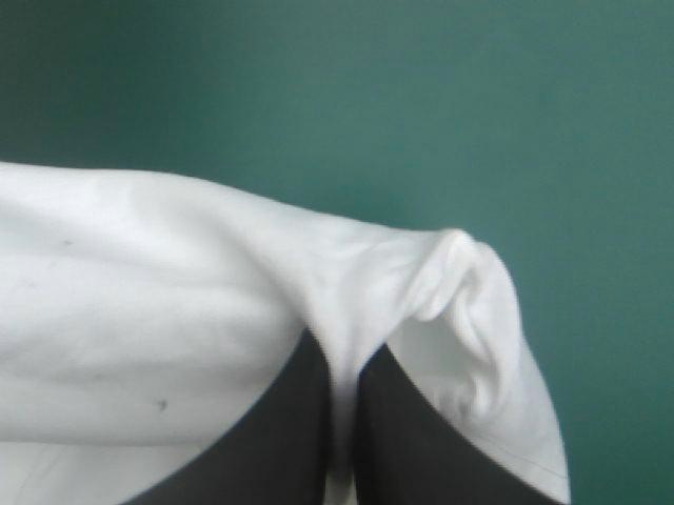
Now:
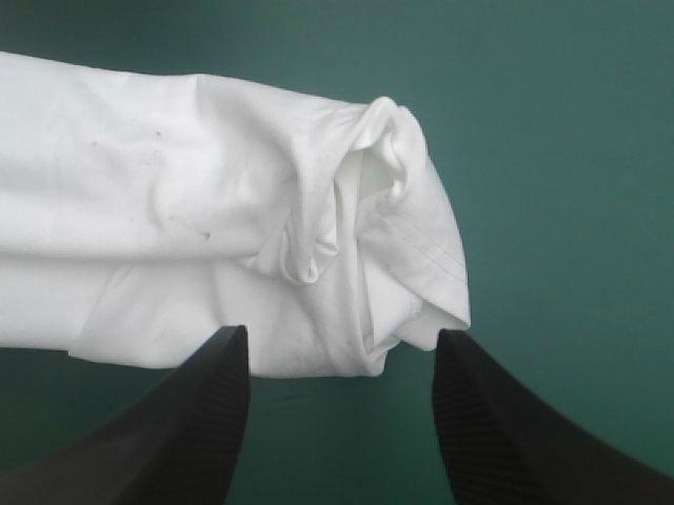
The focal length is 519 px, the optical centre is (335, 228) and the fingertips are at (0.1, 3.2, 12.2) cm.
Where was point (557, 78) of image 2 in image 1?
out of view
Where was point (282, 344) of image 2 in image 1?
out of view
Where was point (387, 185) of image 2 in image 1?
[454, 372]
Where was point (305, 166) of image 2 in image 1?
[333, 343]
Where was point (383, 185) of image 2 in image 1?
[445, 367]
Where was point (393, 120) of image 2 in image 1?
[473, 271]
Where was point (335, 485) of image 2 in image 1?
out of view
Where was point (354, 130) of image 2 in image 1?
[413, 289]
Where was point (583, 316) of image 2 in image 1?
out of view
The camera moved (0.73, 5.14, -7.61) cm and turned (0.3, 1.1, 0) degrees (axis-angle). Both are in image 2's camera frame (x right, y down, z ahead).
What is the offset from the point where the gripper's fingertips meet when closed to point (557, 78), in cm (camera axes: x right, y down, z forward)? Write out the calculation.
Match in image 1: out of view, so can't triangulate
Depth by eye ≈ 26.3 cm
Right of the camera ≈ 11.1 cm
Down from the camera ≈ -7.5 cm
Offset = (right, down, depth) - fingertips = (11.1, -7.5, 26.3) - (0.1, 3.2, 12.2) = (11.0, -10.7, 14.1) cm
Between the fingers? no
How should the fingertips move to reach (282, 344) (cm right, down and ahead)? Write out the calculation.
Match in image 1: out of view, so can't triangulate
Depth by eye ≈ 24.8 cm
Right of the camera = (x - centre x) × depth / focal length = (282 - 335) × 24.8 / 519 = -2.5 cm
Down from the camera = (y - centre y) × depth / focal length = (344 - 228) × 24.8 / 519 = 5.5 cm
Offset = (right, down, depth) - fingertips = (-2.5, 5.5, 24.8) - (0.1, 3.2, 12.2) = (-2.6, 2.3, 12.6) cm
Between the fingers? no
